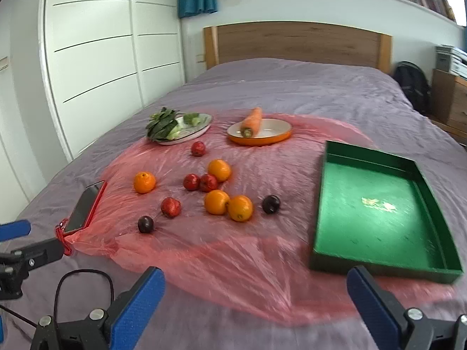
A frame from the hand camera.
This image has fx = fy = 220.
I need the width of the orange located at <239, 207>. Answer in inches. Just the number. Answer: 1.5
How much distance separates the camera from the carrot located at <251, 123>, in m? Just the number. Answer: 0.513
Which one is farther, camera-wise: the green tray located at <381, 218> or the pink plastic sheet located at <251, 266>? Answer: green tray
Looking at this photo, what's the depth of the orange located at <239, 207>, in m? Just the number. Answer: 0.315
